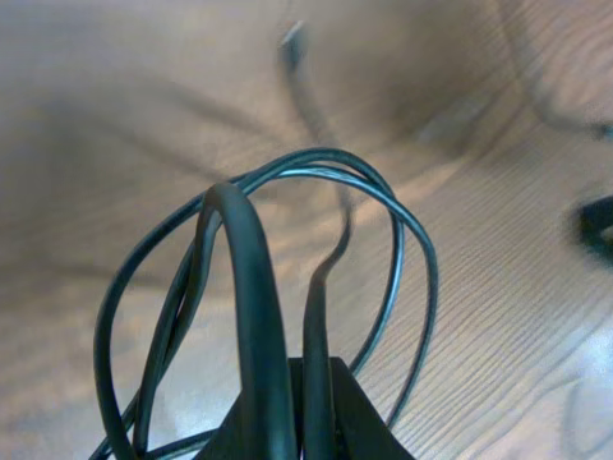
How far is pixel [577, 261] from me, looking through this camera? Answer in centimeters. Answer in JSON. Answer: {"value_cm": 35}
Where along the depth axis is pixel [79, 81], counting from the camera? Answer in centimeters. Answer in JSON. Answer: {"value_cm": 24}
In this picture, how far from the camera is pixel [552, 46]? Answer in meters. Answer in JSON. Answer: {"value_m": 0.42}
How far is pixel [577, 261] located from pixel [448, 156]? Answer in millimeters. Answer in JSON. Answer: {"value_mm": 147}
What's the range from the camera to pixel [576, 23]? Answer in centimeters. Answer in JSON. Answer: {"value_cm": 44}
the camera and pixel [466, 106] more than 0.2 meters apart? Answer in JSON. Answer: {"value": true}
